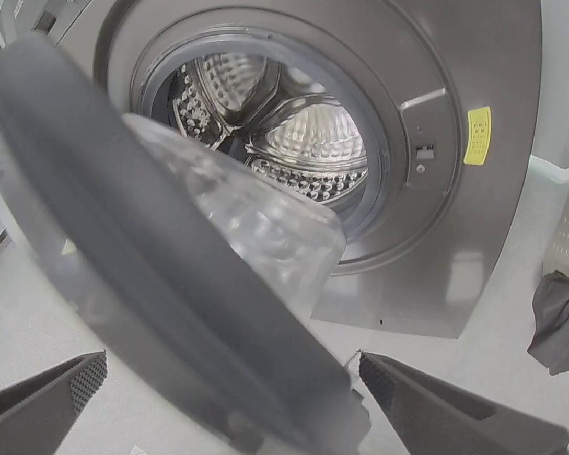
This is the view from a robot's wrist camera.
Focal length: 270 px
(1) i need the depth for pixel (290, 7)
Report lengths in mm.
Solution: 173 mm
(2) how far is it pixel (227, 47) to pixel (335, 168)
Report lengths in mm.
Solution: 336 mm
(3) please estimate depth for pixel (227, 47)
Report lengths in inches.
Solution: 8.1 in
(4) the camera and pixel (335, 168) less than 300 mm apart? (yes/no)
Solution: no
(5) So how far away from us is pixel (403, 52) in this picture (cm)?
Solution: 17.8 cm
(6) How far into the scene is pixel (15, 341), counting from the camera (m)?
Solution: 0.963 m
